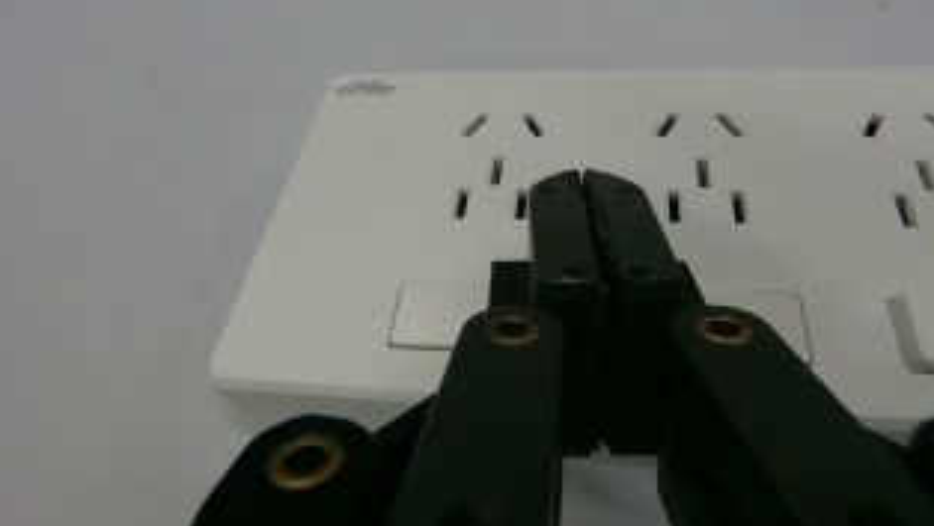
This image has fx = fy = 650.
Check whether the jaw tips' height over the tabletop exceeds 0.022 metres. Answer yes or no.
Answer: yes
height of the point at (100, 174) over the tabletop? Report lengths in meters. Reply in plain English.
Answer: Its height is 0.000 metres.
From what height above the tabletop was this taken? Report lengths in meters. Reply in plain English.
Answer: It's 0.130 metres up.
